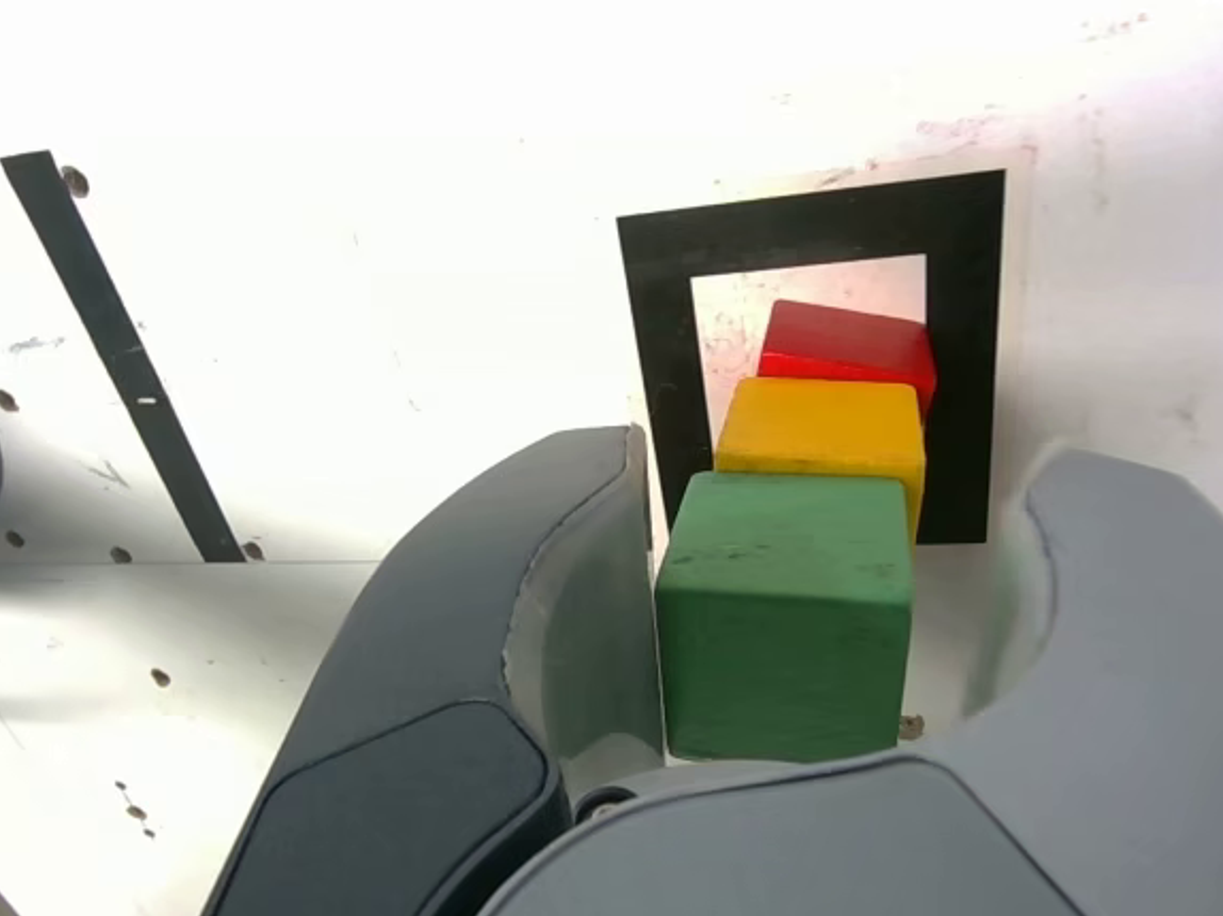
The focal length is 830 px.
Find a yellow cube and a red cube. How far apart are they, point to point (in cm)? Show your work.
Yellow cube: at (787, 427), depth ~ 17.0 cm
Red cube: at (817, 341), depth ~ 20.1 cm
Gap across the image ~ 2.7 cm
Depth gap = 20.1 - 17.0 = 3.1 cm
Straight-line distance = sqrt(gap across the image**2 + depth gap**2) = sqrt(2.7**2 + 3.1**2) = 4.1 cm
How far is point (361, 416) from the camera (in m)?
0.28
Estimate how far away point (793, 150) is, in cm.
20.6
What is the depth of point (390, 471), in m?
0.28
